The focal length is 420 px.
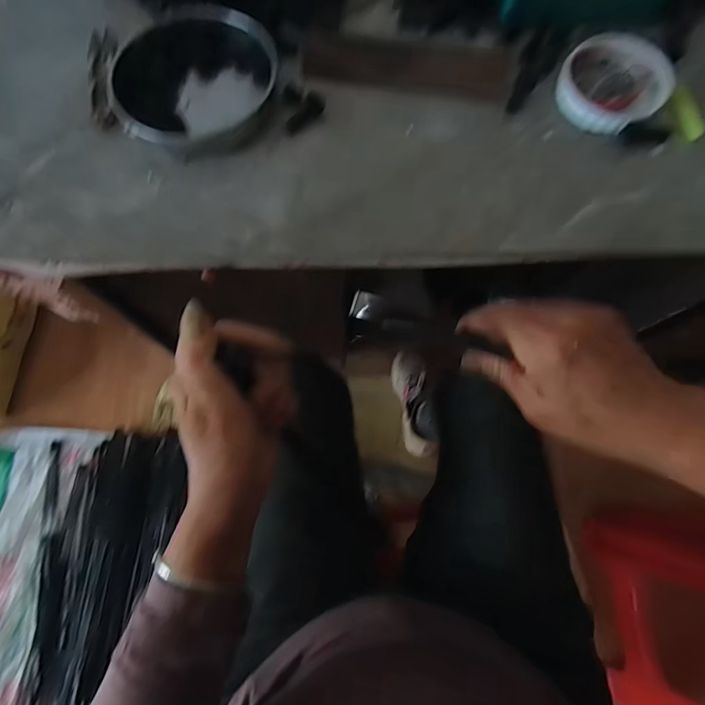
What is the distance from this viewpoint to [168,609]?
0.24 m

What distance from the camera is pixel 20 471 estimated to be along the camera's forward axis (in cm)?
104.4

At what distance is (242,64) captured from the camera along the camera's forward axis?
16.12 inches

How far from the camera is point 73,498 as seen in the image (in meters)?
1.03

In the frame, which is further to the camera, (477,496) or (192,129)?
(477,496)

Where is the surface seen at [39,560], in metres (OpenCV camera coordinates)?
(-0.753, 0.502, 0.983)

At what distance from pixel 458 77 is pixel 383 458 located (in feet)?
2.81

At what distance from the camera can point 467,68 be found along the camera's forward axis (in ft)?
1.31

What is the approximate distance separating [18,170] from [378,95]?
32.3 cm

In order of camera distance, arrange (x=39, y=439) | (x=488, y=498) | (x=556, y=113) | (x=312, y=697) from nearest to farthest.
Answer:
(x=312, y=697) < (x=556, y=113) < (x=488, y=498) < (x=39, y=439)

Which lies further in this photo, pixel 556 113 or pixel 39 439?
pixel 39 439

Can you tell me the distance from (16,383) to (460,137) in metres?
1.22

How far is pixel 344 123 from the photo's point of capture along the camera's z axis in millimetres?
380

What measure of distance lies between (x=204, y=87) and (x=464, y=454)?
479mm

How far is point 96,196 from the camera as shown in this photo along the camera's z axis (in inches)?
14.24

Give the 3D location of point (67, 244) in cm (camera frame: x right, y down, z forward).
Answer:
(-23.7, -8.9, 34.7)

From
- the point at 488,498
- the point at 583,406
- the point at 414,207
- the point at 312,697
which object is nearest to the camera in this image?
the point at 583,406

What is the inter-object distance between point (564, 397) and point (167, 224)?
328mm

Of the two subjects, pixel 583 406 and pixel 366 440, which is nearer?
pixel 583 406

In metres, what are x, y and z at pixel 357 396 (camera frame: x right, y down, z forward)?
(0.012, 0.114, 1.077)

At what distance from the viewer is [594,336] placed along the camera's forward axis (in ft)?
0.79

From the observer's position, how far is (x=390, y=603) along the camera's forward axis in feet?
1.22

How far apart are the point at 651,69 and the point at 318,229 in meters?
0.33
